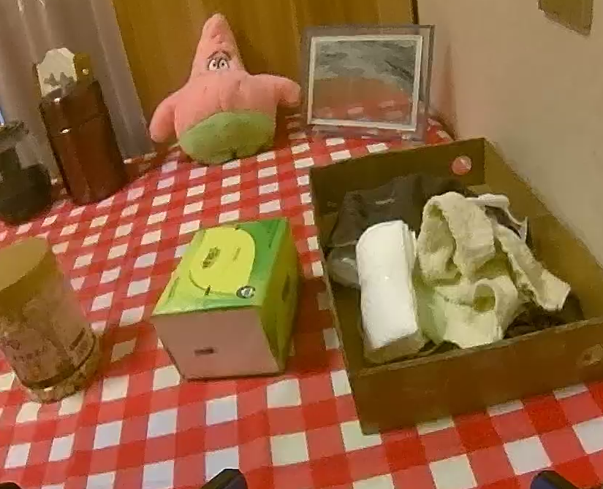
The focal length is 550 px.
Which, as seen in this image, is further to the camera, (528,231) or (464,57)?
(464,57)

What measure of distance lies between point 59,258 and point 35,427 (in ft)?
1.096

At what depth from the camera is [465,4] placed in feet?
2.043

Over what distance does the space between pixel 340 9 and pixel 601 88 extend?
64.6 cm

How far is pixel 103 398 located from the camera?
1.597ft

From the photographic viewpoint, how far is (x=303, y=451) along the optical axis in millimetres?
385

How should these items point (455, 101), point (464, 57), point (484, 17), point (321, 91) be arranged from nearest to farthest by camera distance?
point (484, 17)
point (464, 57)
point (455, 101)
point (321, 91)

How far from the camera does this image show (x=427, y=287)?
0.459 m

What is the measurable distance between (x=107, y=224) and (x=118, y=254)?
0.368 ft

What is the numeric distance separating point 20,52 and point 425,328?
1834 millimetres

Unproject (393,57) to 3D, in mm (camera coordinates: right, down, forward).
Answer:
(125, -280, 768)

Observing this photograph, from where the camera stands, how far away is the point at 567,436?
1.112 feet

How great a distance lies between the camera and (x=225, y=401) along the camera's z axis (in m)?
0.447

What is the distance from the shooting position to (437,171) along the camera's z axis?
64.6 centimetres

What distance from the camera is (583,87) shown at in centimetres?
37.1

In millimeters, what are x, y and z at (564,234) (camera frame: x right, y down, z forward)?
(229, -15, 443)

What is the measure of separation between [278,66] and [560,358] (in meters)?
0.749

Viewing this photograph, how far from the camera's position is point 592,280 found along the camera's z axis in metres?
0.398

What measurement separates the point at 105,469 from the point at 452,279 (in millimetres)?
337

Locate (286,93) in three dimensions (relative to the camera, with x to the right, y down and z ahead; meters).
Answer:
(-0.029, -0.247, 0.872)

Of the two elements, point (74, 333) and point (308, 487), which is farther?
point (74, 333)

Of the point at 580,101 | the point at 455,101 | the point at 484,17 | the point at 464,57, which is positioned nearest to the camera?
the point at 580,101

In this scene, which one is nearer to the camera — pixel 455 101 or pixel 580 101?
pixel 580 101
